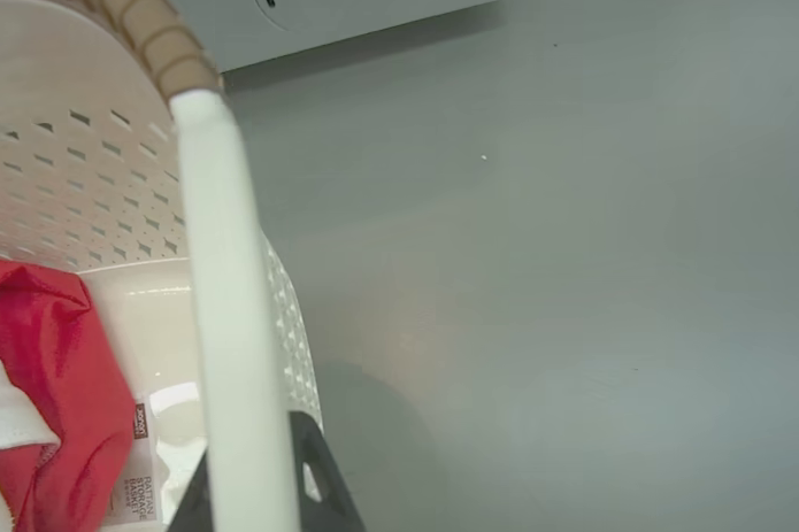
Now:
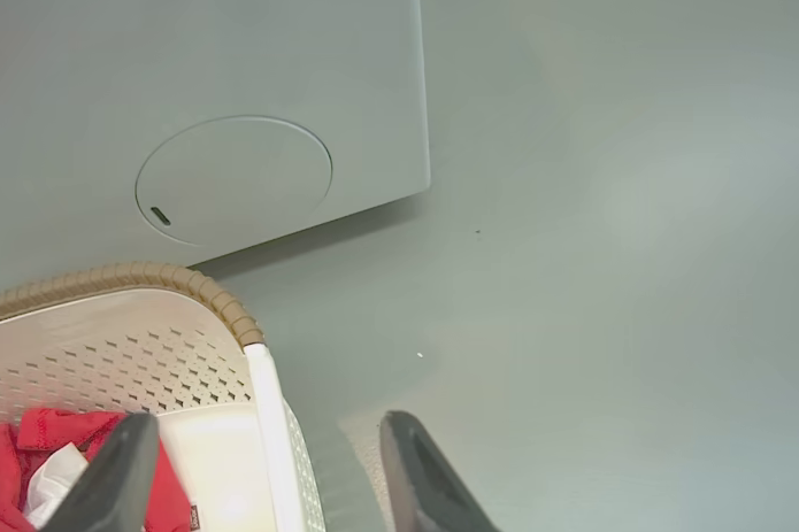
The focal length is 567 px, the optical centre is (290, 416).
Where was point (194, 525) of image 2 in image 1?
[140, 432]
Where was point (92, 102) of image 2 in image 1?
out of view
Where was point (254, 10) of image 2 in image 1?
out of view
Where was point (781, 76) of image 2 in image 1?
out of view
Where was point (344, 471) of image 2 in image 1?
[359, 371]
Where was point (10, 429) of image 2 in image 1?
out of view
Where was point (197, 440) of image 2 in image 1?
[145, 311]
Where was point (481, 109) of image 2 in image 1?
out of view
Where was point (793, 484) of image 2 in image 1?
out of view
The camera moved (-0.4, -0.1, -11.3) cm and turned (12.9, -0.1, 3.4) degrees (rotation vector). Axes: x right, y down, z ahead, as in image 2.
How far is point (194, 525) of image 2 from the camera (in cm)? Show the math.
Match in image 1: (140, 432)
Lens distortion: small
With the camera's turn undone = (140, 432) rotated by (-12.9, 0.1, -3.4) degrees = (141, 572)
Disparity in x = 141 - 194 = -53 px
Pixels from centre = 141 - 290 = -149 px
Depth = (focal length · move right - pixels from centre · move ahead) / disparity = (567 · (-0.4) - (-149) · (-11.3)) / (-53) = (-226.8 - 1683.7) / (-53) = -1910.5 / (-53) = 36.0 cm
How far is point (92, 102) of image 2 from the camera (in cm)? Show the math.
Match in image 1: out of view, so can't triangulate
Depth by eye ≈ 25.1 cm
